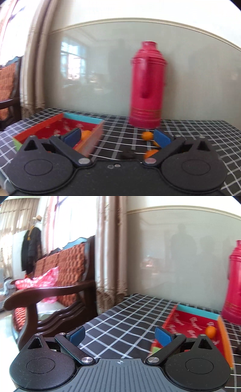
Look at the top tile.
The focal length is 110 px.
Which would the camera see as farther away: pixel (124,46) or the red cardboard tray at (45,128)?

pixel (124,46)

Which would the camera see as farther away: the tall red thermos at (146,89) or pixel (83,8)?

pixel (83,8)

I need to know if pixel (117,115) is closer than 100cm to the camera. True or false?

True

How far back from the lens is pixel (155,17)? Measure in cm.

46.9

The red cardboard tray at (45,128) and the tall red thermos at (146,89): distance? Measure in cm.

36.9

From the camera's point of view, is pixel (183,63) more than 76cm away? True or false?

False

